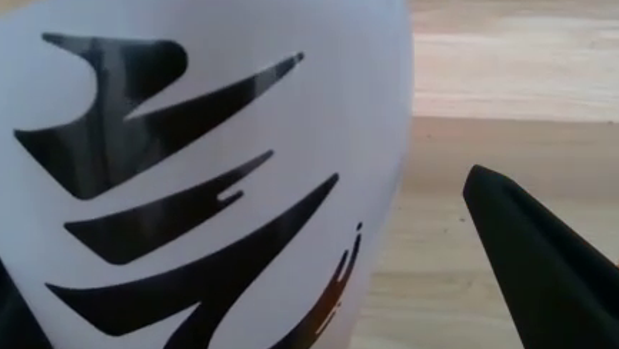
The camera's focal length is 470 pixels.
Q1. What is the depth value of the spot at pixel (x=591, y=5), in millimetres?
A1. 382 millimetres

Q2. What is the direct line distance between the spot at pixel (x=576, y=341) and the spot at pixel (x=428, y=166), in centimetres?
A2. 27.5 centimetres

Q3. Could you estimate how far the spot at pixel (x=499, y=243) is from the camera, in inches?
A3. 4.2 inches

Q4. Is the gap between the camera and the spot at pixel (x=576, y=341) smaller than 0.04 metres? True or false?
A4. False

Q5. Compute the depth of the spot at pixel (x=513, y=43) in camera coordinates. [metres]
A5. 0.398 metres

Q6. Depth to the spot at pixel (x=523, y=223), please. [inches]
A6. 4.0 inches

